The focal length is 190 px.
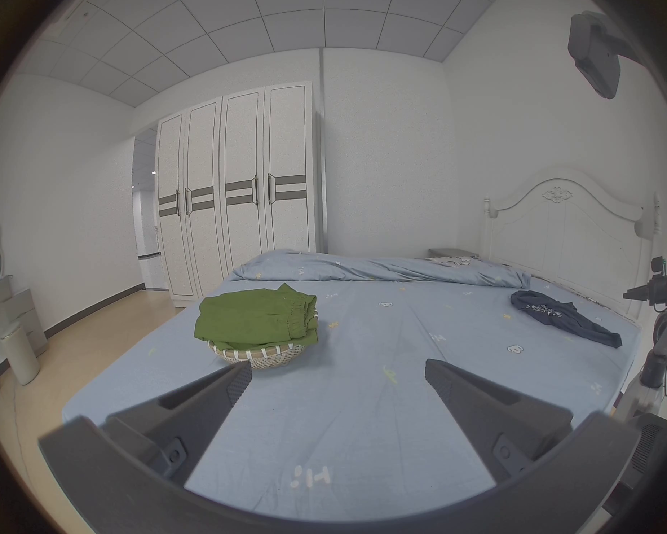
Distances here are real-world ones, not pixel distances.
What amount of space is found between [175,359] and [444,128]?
2.811 m

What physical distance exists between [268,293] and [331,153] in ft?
5.840

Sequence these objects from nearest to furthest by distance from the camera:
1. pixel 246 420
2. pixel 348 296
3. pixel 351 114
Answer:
pixel 246 420 < pixel 348 296 < pixel 351 114

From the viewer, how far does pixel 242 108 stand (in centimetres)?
118.4

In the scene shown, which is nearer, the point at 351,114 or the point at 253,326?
the point at 253,326

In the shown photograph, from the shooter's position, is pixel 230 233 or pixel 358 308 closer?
pixel 358 308

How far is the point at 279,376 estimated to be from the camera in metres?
0.341

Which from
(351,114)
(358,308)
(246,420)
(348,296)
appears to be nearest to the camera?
(246,420)

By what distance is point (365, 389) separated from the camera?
0.312 meters

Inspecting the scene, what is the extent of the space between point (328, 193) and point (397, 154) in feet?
2.836

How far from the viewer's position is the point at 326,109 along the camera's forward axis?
5.401 ft

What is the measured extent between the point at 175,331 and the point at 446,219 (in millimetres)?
2442

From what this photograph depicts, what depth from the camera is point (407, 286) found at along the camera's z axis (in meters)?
0.853

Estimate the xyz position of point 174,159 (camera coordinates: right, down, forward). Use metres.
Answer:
(-1.474, -1.004, 1.255)

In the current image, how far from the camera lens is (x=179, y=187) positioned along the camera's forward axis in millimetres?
1324

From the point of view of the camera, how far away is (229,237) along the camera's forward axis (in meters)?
1.450

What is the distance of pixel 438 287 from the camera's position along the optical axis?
0.818m

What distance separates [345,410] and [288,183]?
4.778ft

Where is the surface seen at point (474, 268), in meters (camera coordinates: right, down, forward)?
(0.756, 0.007, 0.861)

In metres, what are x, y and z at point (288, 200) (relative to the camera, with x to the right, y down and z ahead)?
(-0.352, -0.516, 1.392)

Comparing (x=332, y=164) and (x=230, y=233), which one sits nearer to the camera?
(x=230, y=233)

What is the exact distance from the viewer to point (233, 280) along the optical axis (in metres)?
0.989

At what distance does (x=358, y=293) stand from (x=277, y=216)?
38.60 inches
